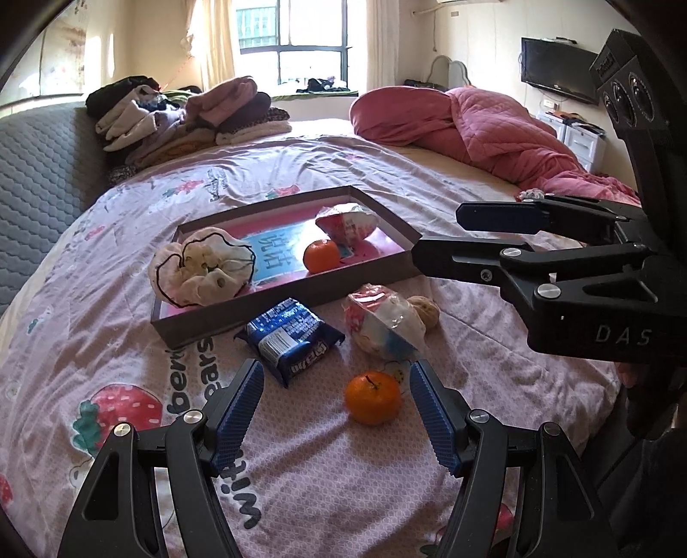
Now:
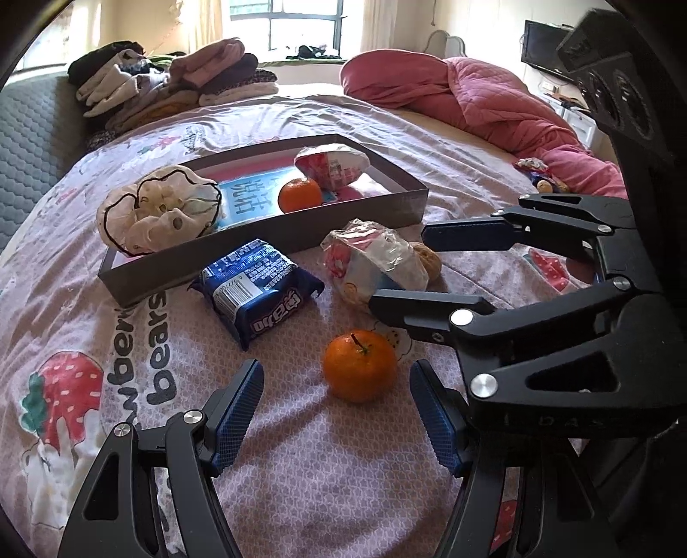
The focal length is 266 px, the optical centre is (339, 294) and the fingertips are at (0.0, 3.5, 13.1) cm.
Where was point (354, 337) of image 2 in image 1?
[367, 377]
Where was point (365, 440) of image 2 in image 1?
[376, 452]
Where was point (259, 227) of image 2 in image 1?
[290, 287]
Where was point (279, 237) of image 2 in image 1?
[306, 293]
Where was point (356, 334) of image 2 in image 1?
[369, 375]
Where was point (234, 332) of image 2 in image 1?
[276, 374]
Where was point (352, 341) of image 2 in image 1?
[366, 380]
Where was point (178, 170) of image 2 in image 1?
[216, 233]
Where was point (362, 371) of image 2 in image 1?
[373, 401]
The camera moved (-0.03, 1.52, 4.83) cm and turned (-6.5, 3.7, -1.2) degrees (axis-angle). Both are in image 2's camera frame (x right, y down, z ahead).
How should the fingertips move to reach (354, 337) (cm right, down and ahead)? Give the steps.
Same point in image 1: (367, 377)
Lens distortion: small
Corrected for the turn = (367, 377) rotated by (6.5, -3.7, 1.2) degrees = (348, 345)
Shift in y = 345 − 337 = 8 px, too small to triangulate
Depth by eye ≈ 12.8 cm
Right of the camera = (x − centre x) × depth / focal length = (354 − 339) × 12.8 / 266 = 0.7 cm
Down from the camera = (y − centre y) × depth / focal length = (337 − 294) × 12.8 / 266 = 2.1 cm
From the fingertips = (right, down, depth) − fingertips = (0.7, 2.1, 12.8) − (0.0, 3.5, 13.1) = (0.7, -1.4, -0.3) cm
Would closing now pinch that exact spot? maybe
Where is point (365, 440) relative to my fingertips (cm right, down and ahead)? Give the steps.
Same point in image 1: (376, 452)
Lens distortion: too large to triangulate
Depth by eye ≈ 11.9 cm
Right of the camera ≈ 1.3 cm
Down from the camera ≈ 7.3 cm
From the fingertips = (right, down, depth) − fingertips = (1.3, 7.3, 11.9) − (0.0, 3.5, 13.1) = (1.3, 3.8, -1.2) cm
Would closing now pinch that exact spot? no
